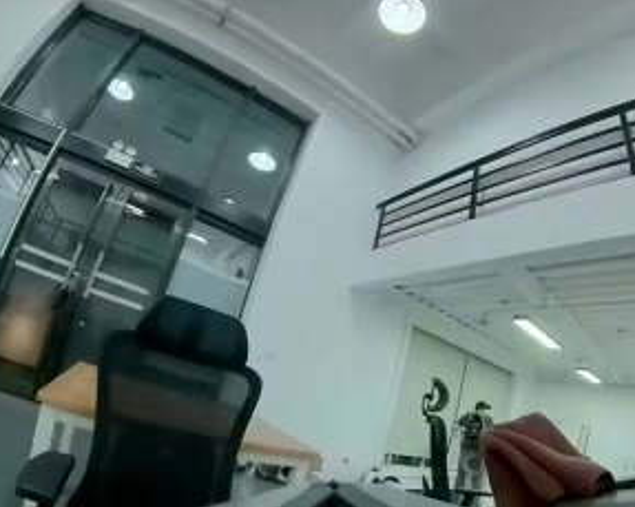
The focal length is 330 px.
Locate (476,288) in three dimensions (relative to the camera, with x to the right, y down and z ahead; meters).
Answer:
(1.874, 0.371, 3.701)

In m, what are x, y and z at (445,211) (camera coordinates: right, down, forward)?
(1.391, -0.490, 3.570)

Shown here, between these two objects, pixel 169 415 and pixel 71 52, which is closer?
pixel 169 415

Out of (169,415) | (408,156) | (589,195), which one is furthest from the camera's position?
(408,156)

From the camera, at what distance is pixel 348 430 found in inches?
144.07

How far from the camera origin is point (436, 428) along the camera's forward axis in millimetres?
1280

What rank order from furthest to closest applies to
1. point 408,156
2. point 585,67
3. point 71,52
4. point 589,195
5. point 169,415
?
point 408,156 → point 71,52 → point 585,67 → point 589,195 → point 169,415

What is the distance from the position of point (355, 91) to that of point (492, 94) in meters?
1.757

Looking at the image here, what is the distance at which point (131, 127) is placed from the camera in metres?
3.587

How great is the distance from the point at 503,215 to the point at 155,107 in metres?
3.908

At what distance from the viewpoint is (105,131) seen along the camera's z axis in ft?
11.223

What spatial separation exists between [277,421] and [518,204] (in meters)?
3.255

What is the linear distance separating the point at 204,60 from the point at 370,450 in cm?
548.6

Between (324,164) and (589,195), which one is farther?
(324,164)

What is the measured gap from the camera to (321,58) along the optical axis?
4.378 meters

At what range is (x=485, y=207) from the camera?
3.124m

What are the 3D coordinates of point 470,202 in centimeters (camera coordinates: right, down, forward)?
(151.9, -55.0, 323.2)

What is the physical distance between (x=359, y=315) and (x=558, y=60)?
12.685 feet

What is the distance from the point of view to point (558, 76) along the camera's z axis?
3.068 m

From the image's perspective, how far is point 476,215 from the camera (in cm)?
317.0

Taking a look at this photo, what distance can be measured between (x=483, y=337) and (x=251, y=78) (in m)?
5.369

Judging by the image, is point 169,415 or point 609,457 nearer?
point 169,415

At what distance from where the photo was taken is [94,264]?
307.2 cm
